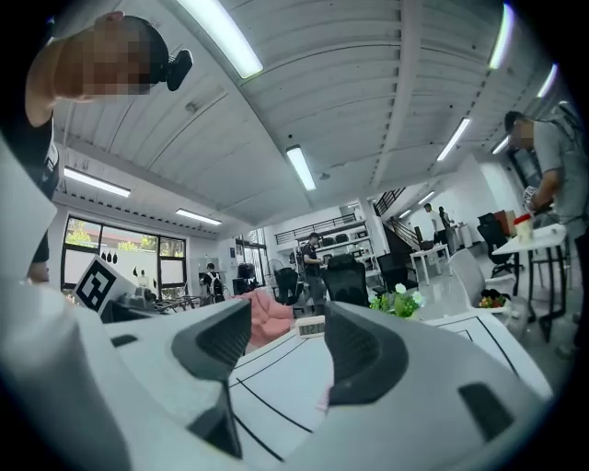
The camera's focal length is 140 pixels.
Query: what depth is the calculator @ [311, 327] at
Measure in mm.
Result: About 515 mm.
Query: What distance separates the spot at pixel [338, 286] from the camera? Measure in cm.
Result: I'd say 151 cm.
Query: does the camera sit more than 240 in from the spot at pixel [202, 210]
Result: nope
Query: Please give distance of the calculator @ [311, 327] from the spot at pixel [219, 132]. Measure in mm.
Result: Best guess: 2215 mm.
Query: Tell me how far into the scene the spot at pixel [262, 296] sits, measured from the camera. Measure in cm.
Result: Its depth is about 203 cm.
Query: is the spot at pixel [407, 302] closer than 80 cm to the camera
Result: yep
